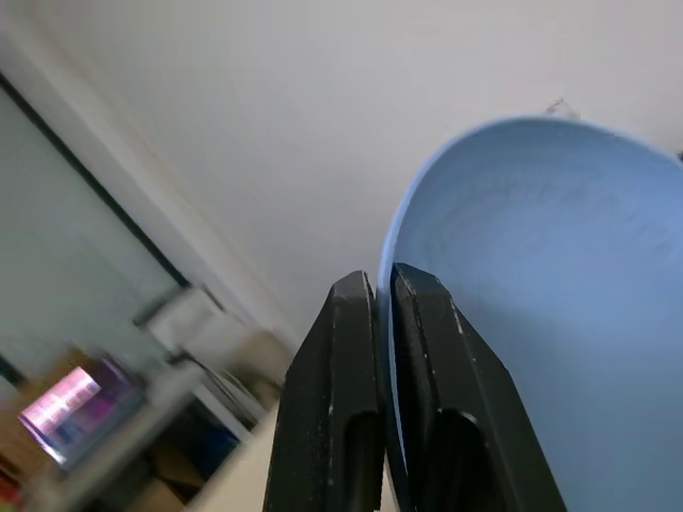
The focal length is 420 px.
The spot at column 525, row 259 — depth in cm? Format: JSON
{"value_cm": 14}

what is distance of the spot at column 345, row 329 to the camera
(Unit: cm) Format: JSON
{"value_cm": 7}

Give me the depth of the spot at column 367, row 99. (Unit: cm) Format: JSON
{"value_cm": 82}

what depth is the spot at column 546, row 221 at
(Unit: cm) Format: JSON
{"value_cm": 15}

If you stretched a string from the spot at column 546, row 221 straight to the spot at column 345, row 329, how long would it be in cm? Format: JSON
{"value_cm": 11}

Tell me the distance from the camera to the spot at column 567, row 368. (Unit: cm) Format: JSON
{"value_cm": 13}

Report the point-to-point distance between the spot at column 398, row 420 and the spot at column 567, row 368. (Unit: cm) Format: JSON
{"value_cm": 8}

